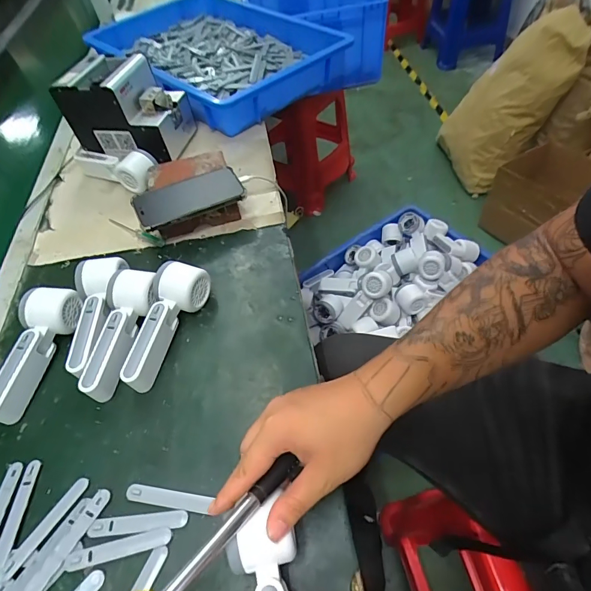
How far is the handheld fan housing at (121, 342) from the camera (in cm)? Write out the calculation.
Opposite edges: (153, 272), (85, 394)
Actual size ≈ 17.1 cm
Size in the image = √((153 − 85)² + (394 − 272)²) = 140 px
Focal length ≈ 380 px
Depth = focal length × actual size ÷ size in the image = 380 × 17.1 ÷ 140 = 46.4 cm
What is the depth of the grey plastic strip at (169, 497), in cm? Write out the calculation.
Opposite edges: (126, 491), (209, 506)
Actual size ≈ 8.3 cm
Size in the image = √((209 − 126)² + (506 − 491)²) = 84 px
Depth = focal length × actual size ÷ size in the image = 380 × 8.3 ÷ 84 = 37.5 cm
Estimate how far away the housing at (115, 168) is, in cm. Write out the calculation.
Opposite edges: (74, 155), (147, 184)
Actual size ≈ 13.9 cm
Size in the image = √((147 − 74)² + (184 − 155)²) = 79 px
Depth = focal length × actual size ÷ size in the image = 380 × 13.9 ÷ 79 = 66.9 cm
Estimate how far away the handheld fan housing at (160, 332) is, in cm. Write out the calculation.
Opposite edges: (189, 264), (143, 393)
Actual size ≈ 16.7 cm
Size in the image = √((189 − 143)² + (393 − 264)²) = 137 px
Depth = focal length × actual size ÷ size in the image = 380 × 16.7 ÷ 137 = 46.3 cm
